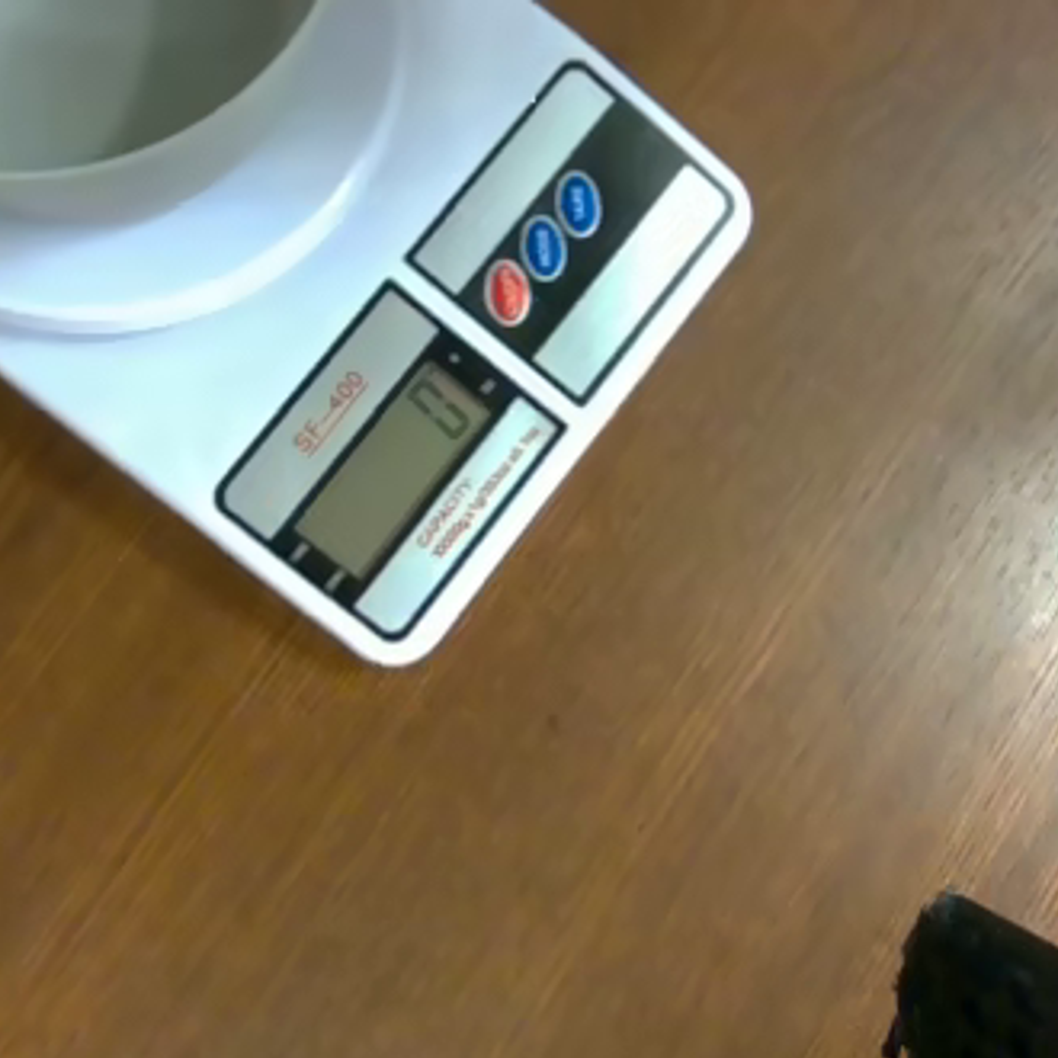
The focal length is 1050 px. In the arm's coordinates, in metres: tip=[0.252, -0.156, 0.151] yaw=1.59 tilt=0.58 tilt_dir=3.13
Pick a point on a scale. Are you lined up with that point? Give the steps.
Scale: at (344, 341)
Spot straight below the gripper: (415, 799)
Error right in the image ≈ -0.019 m
Error up in the image ≈ 0.108 m
Image right, in the arm's axes = (cos(yaw), sin(yaw)) = (cos(1.59), sin(1.59)) = (-0.019, 1.000)
Image up, in the arm's axes = (-sin(yaw), cos(yaw)) = (-1.000, -0.019)
Move = error right × image right + error up × image up = -0.019 × (-0.019, 1.000) + 0.108 × (-1.000, -0.019) = (-0.108, -0.021) m
New position = tip + move = (0.252, -0.156) + (-0.108, -0.021) = (0.144, -0.177) m
Length of the move = √((-0.108)² + (-0.021)²) = 0.110 m
Lined up (within 0.02 m)? 0.110 ≥ 0.02, so no
